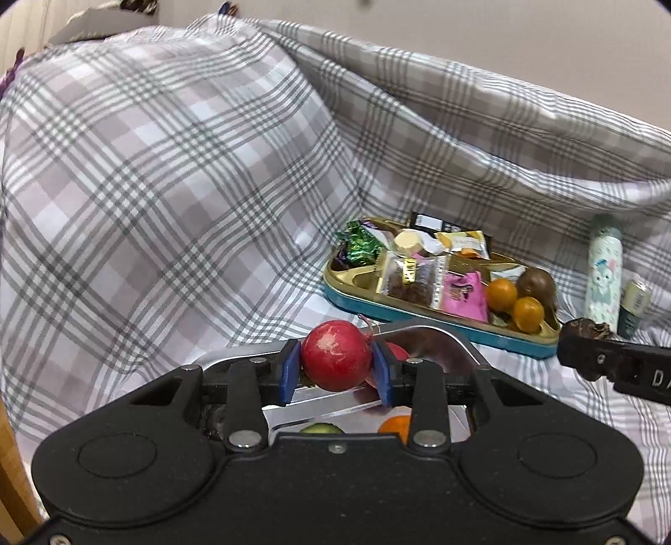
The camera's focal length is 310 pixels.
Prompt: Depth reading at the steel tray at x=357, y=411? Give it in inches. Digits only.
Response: 9.3

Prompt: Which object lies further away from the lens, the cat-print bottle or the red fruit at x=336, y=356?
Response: cat-print bottle

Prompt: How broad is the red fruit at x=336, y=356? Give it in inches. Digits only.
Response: 1.3

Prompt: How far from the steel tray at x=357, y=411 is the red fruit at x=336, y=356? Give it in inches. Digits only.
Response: 4.9

